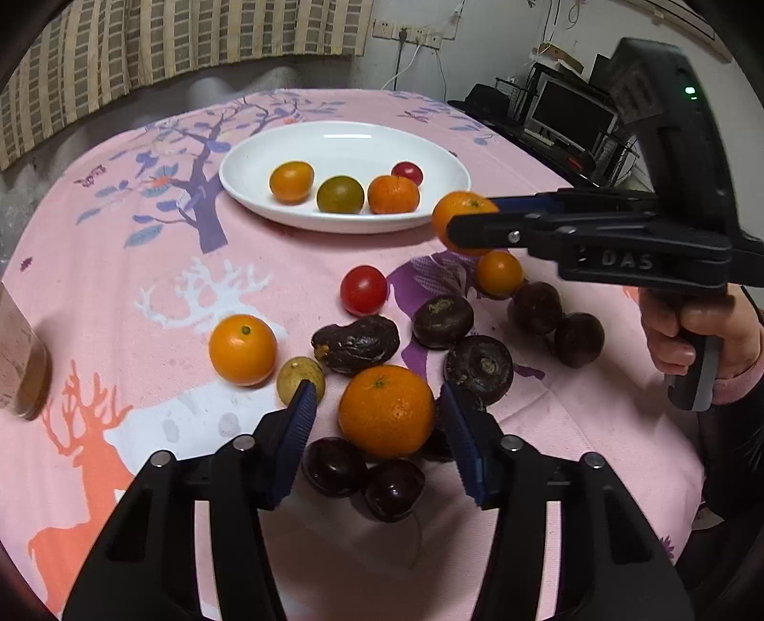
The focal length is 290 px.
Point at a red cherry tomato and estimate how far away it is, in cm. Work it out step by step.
Location: (364, 285)
Edges: (340, 293), (387, 288)
Size in the image = √((387 − 340)² + (293 − 288)²) = 47 px
Real size ≈ 2.9 cm
Depth = focal length × real size / size in the image = 290 × 2.9 / 47 = 17.9 cm
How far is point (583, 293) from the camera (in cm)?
24.2
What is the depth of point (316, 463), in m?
0.111
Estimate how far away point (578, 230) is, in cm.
8.4
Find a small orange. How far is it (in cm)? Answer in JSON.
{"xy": [391, 195], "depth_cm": 22.2}
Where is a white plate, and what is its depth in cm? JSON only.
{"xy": [362, 152], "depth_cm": 33.1}
